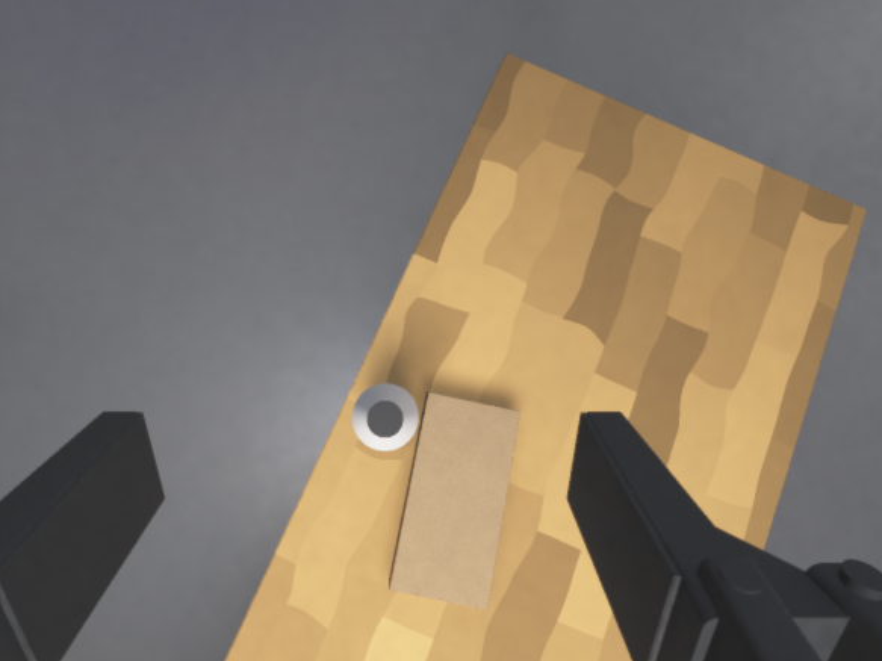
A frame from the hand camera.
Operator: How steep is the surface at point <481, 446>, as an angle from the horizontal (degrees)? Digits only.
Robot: 0
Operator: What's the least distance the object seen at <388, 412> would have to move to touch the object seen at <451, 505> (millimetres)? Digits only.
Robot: 11
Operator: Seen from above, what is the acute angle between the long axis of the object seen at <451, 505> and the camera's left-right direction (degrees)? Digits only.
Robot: 79
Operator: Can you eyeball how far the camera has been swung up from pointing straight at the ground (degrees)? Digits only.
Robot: 10
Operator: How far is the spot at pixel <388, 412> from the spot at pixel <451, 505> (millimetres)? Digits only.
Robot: 185
